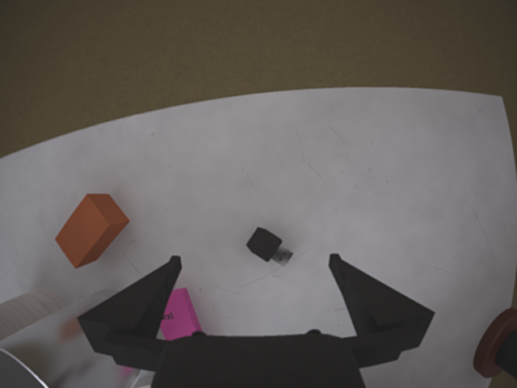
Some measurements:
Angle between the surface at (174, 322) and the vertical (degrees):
90
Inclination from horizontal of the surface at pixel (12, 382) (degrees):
89
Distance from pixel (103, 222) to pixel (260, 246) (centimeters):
11.0
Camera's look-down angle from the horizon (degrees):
90
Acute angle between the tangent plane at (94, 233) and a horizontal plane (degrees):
0
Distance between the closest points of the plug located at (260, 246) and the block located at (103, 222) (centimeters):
9.2
